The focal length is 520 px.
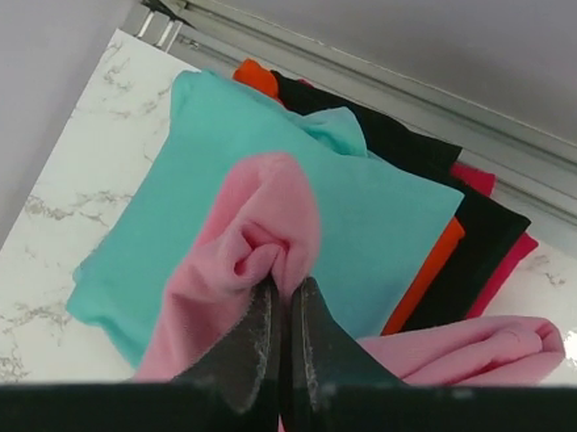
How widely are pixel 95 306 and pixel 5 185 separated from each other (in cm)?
22.9

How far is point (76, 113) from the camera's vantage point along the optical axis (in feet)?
1.673

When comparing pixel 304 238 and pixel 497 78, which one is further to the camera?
pixel 497 78

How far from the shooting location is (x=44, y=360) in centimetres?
47.5

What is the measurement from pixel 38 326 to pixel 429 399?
0.521 meters

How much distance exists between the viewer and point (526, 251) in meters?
0.310

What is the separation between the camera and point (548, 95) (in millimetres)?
299

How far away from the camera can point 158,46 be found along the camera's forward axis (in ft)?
1.622

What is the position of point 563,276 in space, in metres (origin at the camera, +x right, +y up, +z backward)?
(0.169, -0.037, -0.312)

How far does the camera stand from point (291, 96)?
0.370 metres

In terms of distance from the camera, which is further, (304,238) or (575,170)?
(575,170)

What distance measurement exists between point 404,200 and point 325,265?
56mm

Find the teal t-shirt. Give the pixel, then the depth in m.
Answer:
[364, 229], 0.280 m

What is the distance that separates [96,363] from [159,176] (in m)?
0.199

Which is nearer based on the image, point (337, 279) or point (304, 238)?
point (304, 238)

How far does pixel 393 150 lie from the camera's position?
335 mm

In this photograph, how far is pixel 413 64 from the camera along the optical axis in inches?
14.89

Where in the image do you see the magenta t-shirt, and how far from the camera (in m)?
(509, 261), 0.302 m

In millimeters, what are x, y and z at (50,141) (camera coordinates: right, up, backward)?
(-240, 76, -520)
